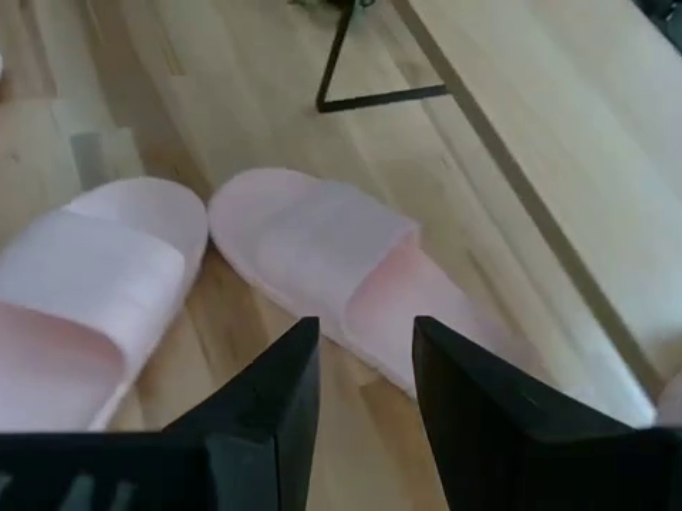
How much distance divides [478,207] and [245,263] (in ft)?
0.736

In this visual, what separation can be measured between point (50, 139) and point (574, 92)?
362 mm

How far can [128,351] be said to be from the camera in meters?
0.232

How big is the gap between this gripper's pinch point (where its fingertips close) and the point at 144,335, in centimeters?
17.7

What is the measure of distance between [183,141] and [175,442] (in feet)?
1.198

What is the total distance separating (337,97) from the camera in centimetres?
43.3

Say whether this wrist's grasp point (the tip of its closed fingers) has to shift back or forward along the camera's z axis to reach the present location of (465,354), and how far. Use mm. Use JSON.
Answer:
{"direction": "back", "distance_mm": 25}

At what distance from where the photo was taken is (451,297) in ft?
1.117

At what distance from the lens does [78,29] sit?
15.26 inches

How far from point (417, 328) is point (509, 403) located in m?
0.037

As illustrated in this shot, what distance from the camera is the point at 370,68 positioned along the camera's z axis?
465mm

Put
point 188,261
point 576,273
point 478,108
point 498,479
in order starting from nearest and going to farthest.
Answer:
point 498,479, point 576,273, point 478,108, point 188,261

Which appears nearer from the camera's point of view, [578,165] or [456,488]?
[456,488]

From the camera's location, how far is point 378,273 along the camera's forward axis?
322 millimetres

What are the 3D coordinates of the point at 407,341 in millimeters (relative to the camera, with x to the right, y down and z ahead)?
(46, 60, 321)

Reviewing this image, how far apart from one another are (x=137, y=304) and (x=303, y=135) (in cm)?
22.1

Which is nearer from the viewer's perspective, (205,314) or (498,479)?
(498,479)

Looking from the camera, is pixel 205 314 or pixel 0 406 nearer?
pixel 0 406

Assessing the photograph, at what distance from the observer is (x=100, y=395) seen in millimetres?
243

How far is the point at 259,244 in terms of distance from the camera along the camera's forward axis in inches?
11.52

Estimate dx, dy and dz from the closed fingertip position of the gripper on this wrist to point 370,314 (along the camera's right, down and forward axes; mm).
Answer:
(12, 22, 209)

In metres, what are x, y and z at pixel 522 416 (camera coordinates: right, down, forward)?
(0.025, 0.022, 0.063)

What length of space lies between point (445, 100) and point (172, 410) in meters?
0.386

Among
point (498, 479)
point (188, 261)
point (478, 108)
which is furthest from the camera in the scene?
point (188, 261)

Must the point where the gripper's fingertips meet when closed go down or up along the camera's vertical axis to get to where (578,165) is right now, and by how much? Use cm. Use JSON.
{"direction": "up", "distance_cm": 6.7}

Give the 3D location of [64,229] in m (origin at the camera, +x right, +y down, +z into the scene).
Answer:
(-0.158, -0.015, 0.257)

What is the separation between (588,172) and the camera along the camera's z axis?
0.247 meters
